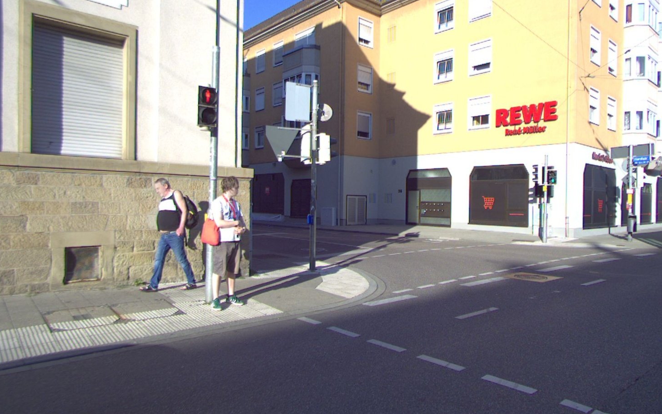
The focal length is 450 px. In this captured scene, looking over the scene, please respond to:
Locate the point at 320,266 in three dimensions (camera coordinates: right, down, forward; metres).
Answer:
(-0.23, 1.33, 10.52)

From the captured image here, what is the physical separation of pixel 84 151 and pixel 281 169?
24.5m

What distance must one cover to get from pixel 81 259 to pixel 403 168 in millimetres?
21864

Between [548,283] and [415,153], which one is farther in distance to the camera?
[415,153]

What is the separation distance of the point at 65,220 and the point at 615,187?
25.7m

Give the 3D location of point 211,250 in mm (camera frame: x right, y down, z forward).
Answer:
(-1704, 603, 6495)

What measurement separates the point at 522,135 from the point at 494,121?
164 centimetres

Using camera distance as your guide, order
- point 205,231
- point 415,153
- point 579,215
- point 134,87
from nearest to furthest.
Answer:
point 205,231 → point 134,87 → point 579,215 → point 415,153

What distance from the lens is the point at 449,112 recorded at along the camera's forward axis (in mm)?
26599

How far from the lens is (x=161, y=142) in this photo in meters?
7.70

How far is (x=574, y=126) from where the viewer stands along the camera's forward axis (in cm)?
1962

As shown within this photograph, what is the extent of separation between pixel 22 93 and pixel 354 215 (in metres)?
21.7

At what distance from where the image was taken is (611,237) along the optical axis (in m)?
19.2

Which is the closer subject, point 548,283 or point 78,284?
point 78,284

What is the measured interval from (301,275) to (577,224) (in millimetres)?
15665

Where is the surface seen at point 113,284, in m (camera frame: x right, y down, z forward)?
(-3.42, 1.17, 7.21)

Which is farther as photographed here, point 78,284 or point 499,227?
point 499,227

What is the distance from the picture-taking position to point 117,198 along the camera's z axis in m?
7.24

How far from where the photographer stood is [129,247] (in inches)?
290

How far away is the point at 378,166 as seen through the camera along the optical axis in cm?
2864

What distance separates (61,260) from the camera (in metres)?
6.72

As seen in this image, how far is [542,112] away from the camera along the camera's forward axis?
20.6 metres

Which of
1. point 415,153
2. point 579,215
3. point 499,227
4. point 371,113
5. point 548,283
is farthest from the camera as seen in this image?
point 371,113
